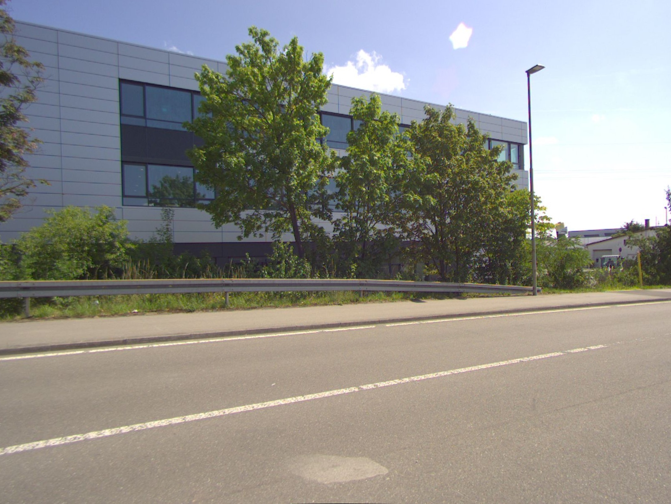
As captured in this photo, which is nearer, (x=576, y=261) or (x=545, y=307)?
(x=545, y=307)

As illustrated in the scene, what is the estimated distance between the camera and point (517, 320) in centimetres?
962

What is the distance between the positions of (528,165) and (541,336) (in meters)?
9.70

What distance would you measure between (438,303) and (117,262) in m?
8.82

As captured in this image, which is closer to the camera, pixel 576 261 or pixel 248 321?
pixel 248 321

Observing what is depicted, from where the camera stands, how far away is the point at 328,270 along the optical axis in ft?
44.3

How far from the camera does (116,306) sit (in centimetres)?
931

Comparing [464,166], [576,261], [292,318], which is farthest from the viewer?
[576,261]

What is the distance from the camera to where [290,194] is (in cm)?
1274

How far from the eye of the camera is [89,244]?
35.2ft

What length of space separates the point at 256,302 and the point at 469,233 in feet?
27.6

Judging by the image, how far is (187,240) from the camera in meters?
24.3

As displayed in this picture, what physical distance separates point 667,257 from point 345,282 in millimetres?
21385

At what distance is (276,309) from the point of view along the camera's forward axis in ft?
33.4

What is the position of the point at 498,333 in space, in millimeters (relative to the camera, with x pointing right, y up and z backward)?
(3165, -1513, -7938)

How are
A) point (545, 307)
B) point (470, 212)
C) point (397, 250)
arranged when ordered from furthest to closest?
point (397, 250), point (470, 212), point (545, 307)

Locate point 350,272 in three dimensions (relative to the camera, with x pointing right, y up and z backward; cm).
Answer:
(50, -65, -1363)

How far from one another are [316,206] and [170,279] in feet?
22.0

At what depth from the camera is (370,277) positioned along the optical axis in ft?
48.9

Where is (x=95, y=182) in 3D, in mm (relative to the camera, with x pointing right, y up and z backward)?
(-12692, 3507, -22172)

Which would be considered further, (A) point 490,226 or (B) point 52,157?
(B) point 52,157

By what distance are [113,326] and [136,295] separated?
2960 millimetres

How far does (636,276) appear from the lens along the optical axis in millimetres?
21675
